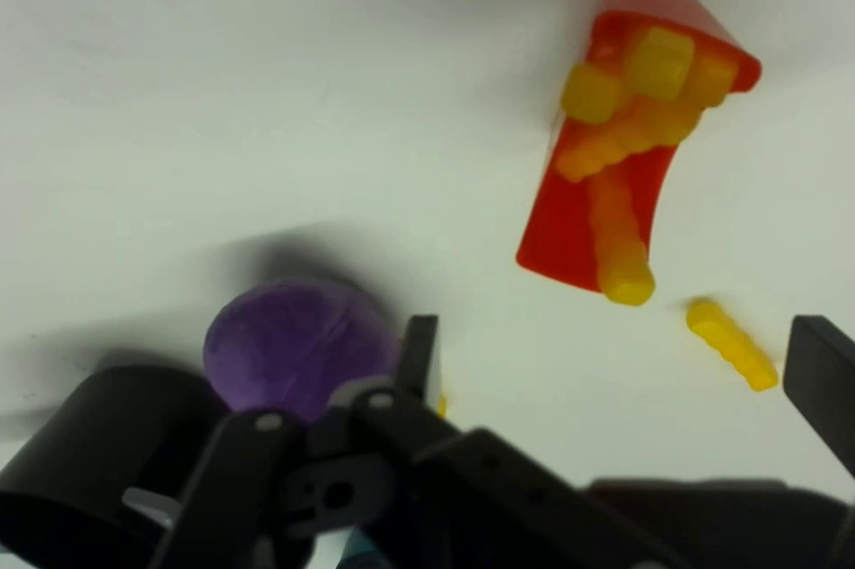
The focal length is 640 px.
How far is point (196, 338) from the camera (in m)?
0.33
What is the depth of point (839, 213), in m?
0.23
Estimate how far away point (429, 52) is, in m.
0.21
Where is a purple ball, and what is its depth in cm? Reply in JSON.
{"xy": [300, 338], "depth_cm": 24.7}
